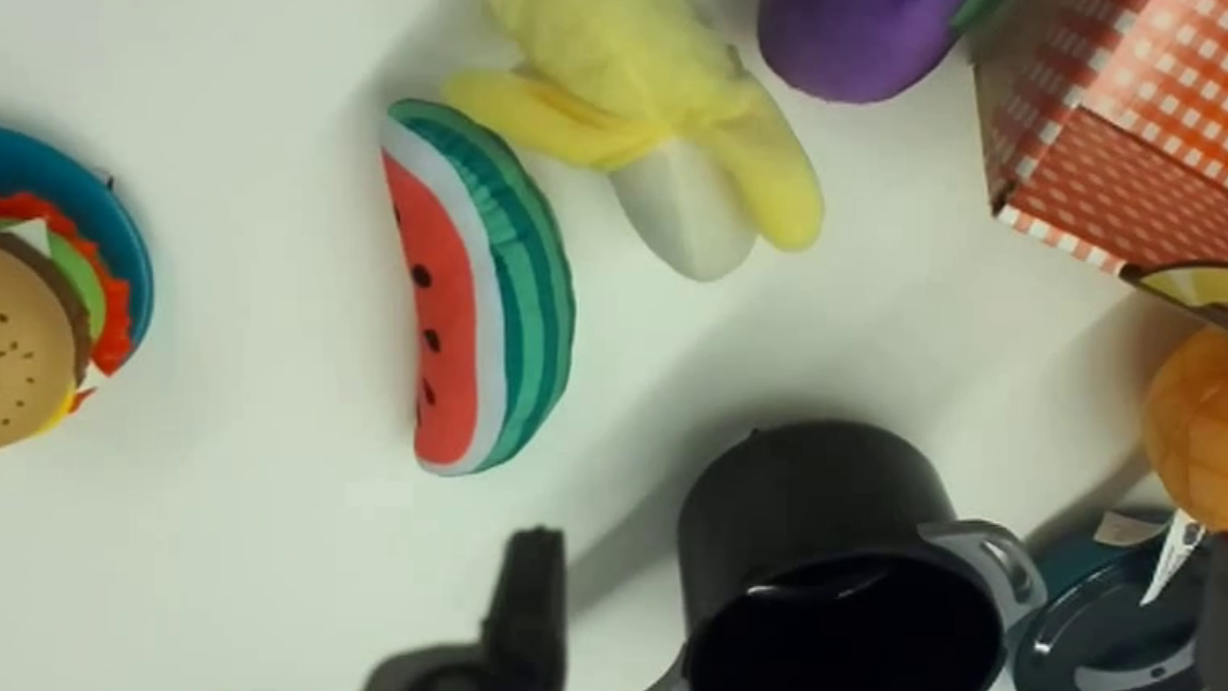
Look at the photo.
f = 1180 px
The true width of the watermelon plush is 5 centimeters.
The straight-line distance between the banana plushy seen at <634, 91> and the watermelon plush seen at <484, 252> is 7 centimeters.
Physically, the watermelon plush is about 12 centimeters in length.
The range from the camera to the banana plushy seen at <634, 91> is 34 centimeters.
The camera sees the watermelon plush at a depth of 37 centimeters.
